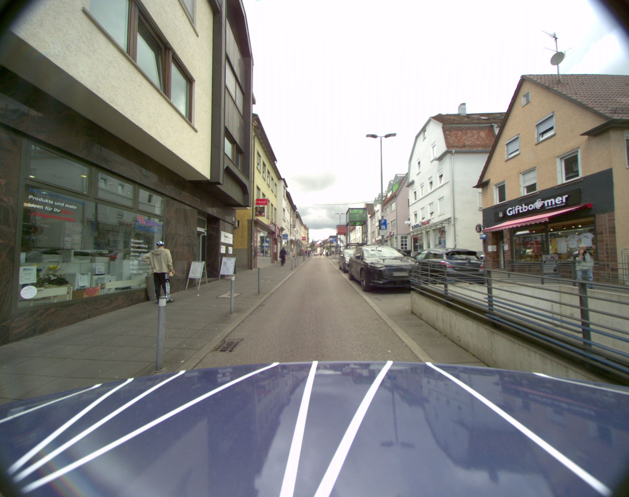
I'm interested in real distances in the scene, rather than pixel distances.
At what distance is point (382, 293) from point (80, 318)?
7.80m

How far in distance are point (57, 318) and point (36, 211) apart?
6.28 feet

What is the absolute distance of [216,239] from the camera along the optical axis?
34.5ft

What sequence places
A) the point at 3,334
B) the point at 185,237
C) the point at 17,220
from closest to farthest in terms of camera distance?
the point at 3,334
the point at 17,220
the point at 185,237

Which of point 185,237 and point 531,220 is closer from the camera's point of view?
point 185,237

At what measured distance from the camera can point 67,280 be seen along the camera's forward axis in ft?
16.5

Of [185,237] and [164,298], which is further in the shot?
[185,237]

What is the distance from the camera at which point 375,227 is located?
160 feet

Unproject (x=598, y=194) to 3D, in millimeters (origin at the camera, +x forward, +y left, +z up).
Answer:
(9669, -12357, 2452)

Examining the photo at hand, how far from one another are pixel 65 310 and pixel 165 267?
1998 millimetres

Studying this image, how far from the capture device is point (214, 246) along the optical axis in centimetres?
1053

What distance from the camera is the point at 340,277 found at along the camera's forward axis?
12.8 meters

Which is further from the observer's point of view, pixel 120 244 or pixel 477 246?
pixel 477 246

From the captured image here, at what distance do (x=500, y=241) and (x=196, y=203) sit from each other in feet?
62.3

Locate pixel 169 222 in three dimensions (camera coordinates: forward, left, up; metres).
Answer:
(7.05, 4.67, 0.89)

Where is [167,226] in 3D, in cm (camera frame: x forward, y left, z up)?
(697, 468, 77)

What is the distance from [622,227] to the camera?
9.07 meters

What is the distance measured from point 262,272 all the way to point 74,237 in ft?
31.9

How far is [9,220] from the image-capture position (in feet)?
11.1

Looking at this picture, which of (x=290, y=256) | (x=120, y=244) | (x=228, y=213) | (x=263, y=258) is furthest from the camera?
(x=290, y=256)

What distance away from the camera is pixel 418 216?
27.3 meters

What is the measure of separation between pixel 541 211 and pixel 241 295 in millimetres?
16047

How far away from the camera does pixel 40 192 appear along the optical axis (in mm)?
3766
